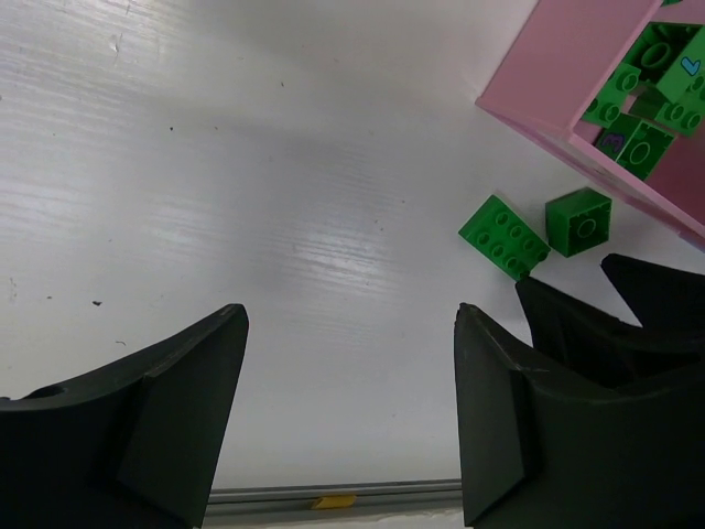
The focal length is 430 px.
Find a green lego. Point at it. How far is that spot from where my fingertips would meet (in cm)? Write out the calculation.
Where the fingertips would meet: pixel (334, 317), depth: about 14.9 cm
Green lego: pixel (496, 230), depth: about 26.7 cm
Ahead = object depth - fingertip depth = 26.7 - 14.9 = 11.8 cm
Right of the fingertips: about 9.5 cm
Down from the fingertips: about -4.0 cm
Straight-line distance = sqrt(ahead^2 + right^2 + down^2) = sqrt(11.8^2 + 9.5^2 + (-4.0)^2) = 15.7 cm
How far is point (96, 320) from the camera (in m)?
0.23
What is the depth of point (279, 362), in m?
0.28
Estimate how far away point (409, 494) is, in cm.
41.7
